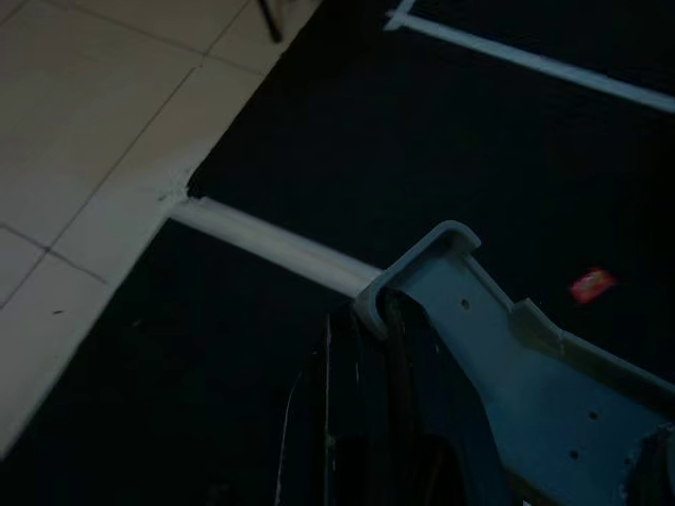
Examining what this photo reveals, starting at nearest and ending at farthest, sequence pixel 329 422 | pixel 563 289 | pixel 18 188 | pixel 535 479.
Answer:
1. pixel 329 422
2. pixel 535 479
3. pixel 563 289
4. pixel 18 188

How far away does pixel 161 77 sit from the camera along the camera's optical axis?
1006 millimetres

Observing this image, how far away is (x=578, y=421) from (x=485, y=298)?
1.71 inches

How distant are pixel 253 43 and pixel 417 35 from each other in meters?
0.388

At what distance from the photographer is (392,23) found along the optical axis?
1019 millimetres

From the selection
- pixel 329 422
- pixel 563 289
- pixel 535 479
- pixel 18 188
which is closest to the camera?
pixel 329 422

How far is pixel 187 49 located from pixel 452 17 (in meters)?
0.642

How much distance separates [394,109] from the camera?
912 millimetres

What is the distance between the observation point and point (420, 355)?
0.079m

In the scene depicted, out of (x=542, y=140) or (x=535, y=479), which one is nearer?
(x=535, y=479)

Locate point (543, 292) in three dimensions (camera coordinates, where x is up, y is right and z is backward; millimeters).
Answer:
(-76, 351, -734)

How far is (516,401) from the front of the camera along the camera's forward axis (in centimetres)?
12.5

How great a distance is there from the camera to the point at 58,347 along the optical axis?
0.767 m

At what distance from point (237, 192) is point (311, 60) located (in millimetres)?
372

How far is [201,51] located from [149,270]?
0.565 m

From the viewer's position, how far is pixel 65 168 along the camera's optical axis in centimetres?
92.7

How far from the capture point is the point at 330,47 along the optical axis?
0.995 m

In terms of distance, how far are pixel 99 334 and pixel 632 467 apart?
82.1 cm

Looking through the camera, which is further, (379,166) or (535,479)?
(379,166)

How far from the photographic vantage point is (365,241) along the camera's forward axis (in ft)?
2.576

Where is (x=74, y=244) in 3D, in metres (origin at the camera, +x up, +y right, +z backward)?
(0.008, -0.528, -0.855)

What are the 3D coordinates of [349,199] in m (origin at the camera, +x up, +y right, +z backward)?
(0.093, 0.021, -0.827)
